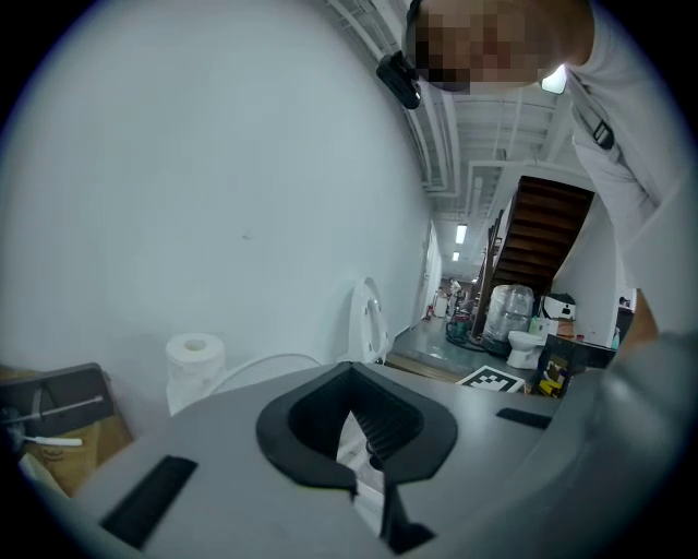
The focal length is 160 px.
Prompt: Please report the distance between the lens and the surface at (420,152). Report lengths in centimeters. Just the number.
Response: 153.6

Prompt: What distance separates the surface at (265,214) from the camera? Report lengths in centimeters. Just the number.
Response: 47.0

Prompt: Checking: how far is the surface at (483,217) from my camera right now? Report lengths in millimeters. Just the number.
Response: 2485

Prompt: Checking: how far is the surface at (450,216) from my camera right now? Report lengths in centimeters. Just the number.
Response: 271.9

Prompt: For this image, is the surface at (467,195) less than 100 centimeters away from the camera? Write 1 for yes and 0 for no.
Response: 0

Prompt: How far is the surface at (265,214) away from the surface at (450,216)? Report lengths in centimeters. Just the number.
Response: 327.0

